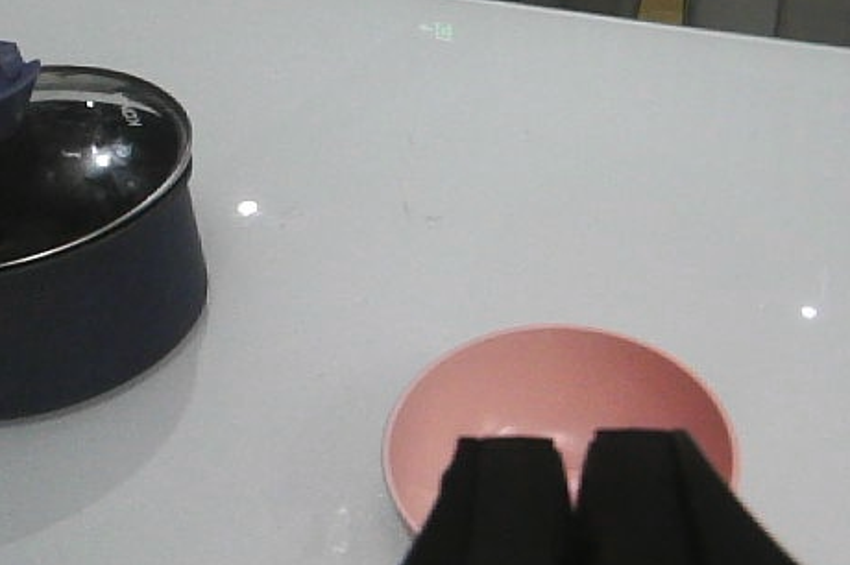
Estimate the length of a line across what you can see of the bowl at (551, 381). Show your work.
True span ≈ 13.3 cm
Opposite edges: (386, 441), (711, 393)
Span in pixels = sqrt((711 - 386)^2 + (441 - 393)^2) = 329 px
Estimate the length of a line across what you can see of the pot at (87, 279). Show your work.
True span ≈ 17.3 cm
Opposite edges: (86, 67), (86, 397)
Span in pixels = 397 - 67 = 330 px
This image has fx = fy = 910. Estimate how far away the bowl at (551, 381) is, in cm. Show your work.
Distance = focal length * true span / span in pixels = 910 * 13.3 / 329 = 36.8 cm
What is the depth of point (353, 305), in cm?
50.5
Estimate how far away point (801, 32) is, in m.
1.240
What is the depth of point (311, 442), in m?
0.422
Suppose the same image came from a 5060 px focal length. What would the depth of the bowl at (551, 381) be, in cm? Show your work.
Distance = focal length * true span / span in pixels = 5060 * 13.3 / 329 = 204.6 cm
